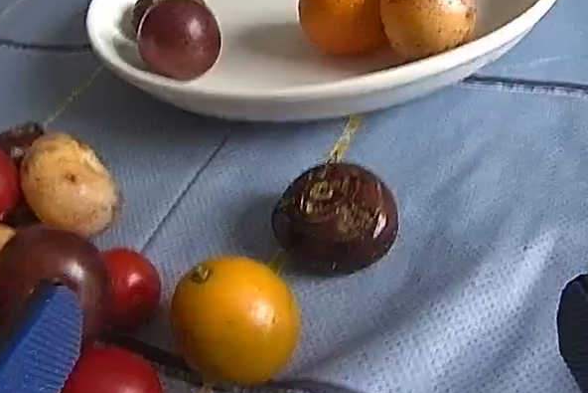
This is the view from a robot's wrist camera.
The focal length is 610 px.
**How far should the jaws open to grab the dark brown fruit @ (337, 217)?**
1.6 inches.

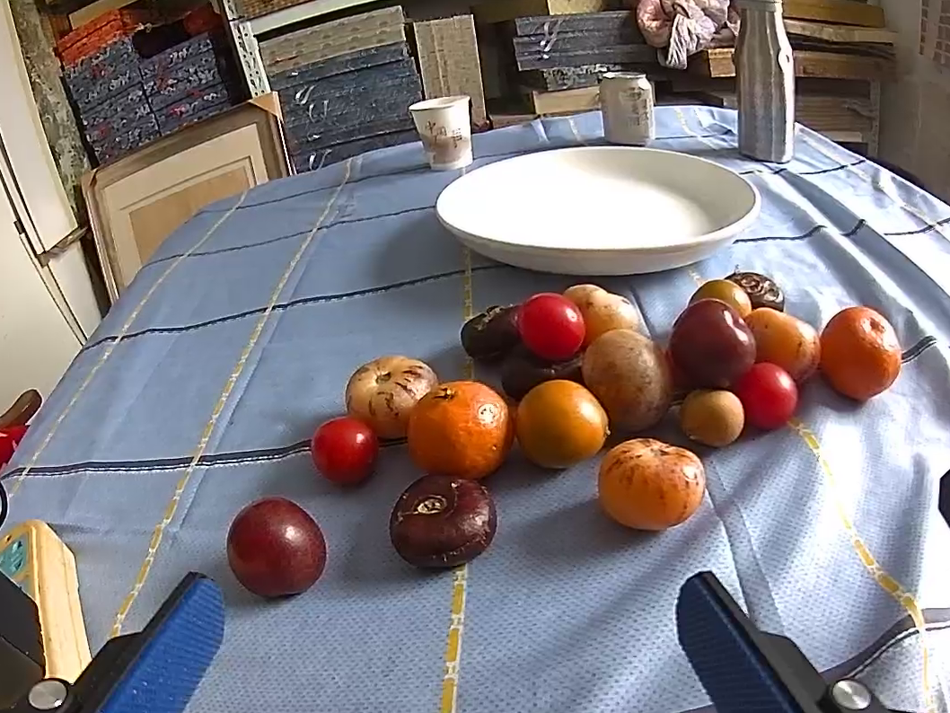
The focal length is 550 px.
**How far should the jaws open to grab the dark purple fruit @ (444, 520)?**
1.6 inches.

